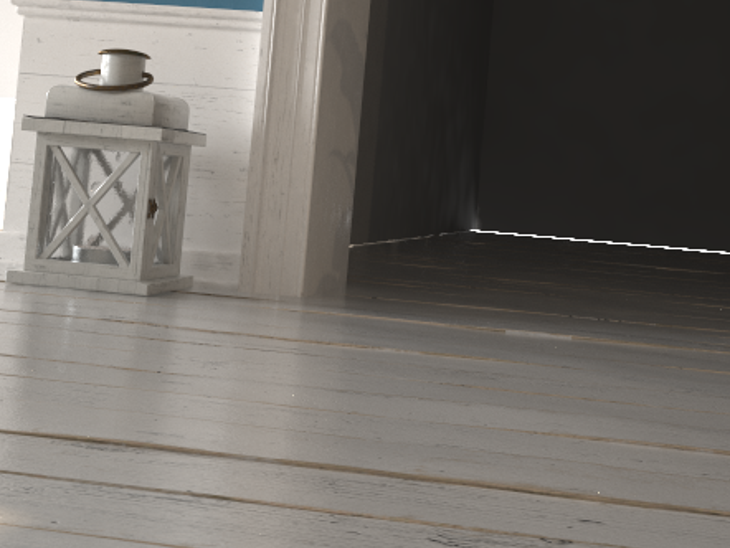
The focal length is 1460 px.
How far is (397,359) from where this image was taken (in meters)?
2.17

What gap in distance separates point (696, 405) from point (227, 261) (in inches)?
56.4

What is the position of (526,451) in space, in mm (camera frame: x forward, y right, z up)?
(1481, 161, -175)

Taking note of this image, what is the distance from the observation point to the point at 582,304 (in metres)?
3.53

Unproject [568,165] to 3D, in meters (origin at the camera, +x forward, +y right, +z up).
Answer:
(8.94, 1.26, 0.66)

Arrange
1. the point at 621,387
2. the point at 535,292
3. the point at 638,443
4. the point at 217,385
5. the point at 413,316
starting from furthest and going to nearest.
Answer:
1. the point at 535,292
2. the point at 413,316
3. the point at 621,387
4. the point at 217,385
5. the point at 638,443

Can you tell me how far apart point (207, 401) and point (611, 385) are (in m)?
0.67

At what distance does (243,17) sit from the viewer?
3097mm

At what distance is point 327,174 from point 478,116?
5.63 meters

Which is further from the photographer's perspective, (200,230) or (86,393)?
(200,230)

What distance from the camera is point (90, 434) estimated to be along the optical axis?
1377 mm

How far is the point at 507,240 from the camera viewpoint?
7.70 m

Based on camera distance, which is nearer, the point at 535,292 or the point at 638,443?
the point at 638,443

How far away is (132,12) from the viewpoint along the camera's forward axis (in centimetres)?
315

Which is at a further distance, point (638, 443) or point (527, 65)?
point (527, 65)

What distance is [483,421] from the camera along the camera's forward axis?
164 cm

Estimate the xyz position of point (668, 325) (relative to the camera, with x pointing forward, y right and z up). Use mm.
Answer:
(3114, 644, -110)

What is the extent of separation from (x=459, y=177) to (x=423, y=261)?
134 inches

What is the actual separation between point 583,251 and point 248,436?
5.64m

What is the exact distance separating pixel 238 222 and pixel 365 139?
2.57 meters

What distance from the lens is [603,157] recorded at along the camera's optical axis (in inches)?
350

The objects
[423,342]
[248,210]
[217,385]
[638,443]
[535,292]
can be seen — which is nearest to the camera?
[638,443]

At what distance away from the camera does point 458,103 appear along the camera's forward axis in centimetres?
792
